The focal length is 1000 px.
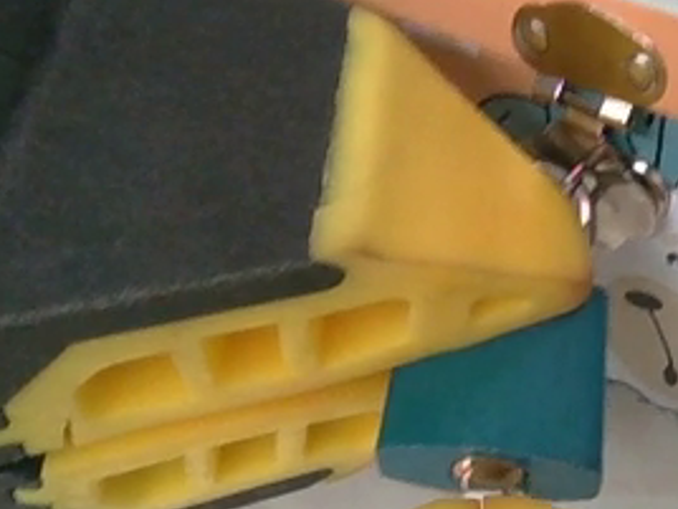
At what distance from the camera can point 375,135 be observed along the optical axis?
3.98 inches

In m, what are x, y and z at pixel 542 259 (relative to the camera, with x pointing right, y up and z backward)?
(0.023, -0.001, -0.111)

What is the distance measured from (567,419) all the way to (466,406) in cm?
1.1

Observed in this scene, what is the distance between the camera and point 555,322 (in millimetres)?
114

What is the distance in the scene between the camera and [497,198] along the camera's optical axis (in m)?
0.111

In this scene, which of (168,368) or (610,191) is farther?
(610,191)

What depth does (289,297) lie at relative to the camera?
94mm

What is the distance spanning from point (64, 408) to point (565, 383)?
0.170 feet

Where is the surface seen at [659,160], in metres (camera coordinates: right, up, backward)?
(0.041, 0.012, -0.123)

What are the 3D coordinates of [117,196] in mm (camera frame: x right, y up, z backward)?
(-20, 5, -94)

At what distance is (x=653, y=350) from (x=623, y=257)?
0.063 ft

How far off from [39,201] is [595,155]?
0.068 meters

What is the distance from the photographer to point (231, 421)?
0.369 ft

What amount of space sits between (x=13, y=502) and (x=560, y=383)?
6.1 cm

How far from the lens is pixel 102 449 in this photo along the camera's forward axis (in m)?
0.110

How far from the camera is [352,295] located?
0.097 metres

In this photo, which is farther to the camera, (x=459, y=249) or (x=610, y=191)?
(x=610, y=191)

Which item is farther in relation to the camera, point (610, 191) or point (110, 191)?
point (610, 191)

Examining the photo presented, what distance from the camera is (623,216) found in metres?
0.127

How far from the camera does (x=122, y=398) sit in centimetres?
10.3
